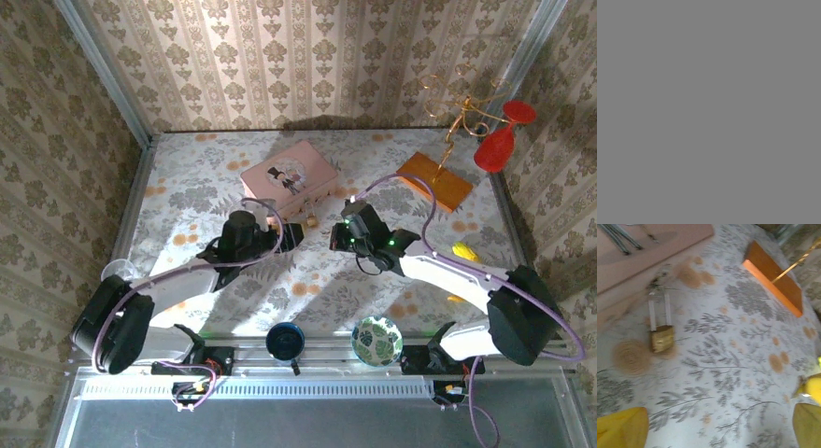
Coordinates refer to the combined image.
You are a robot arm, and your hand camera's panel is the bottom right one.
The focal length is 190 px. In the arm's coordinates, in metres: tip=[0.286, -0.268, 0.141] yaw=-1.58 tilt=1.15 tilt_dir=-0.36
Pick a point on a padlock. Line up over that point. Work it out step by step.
Padlock: at (662, 337)
Spot straight below the gripper: (638, 441)
Offset right in the image ≈ -0.002 m
Offset up in the image ≈ 0.102 m
Image right, in the arm's axes = (cos(yaw), sin(yaw)) = (cos(-1.58), sin(-1.58)) = (-0.009, -1.000)
Image up, in the arm's axes = (-sin(yaw), cos(yaw)) = (1.000, -0.009)
Move = offset right × image right + offset up × image up = -0.002 × (-0.009, -1.000) + 0.102 × (1.000, -0.009) = (0.102, 0.001) m
Target = tip + move = (0.286, -0.268) + (0.102, 0.001) = (0.388, -0.267) m
Distance to move = √(0.102² + 0.001²) = 0.102 m
Lined up before the move (within 0.02 m)? 0.102 ≥ 0.02, so no
